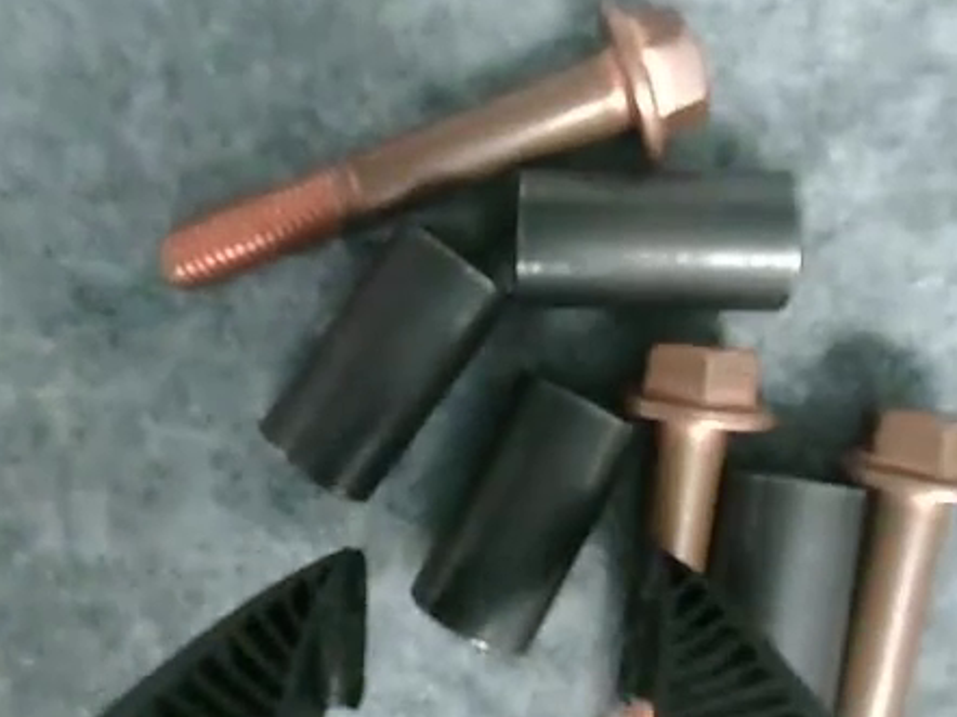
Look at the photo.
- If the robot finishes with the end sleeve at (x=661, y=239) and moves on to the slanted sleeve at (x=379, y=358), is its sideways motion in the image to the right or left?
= left
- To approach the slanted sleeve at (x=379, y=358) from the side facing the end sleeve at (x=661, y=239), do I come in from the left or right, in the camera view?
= right
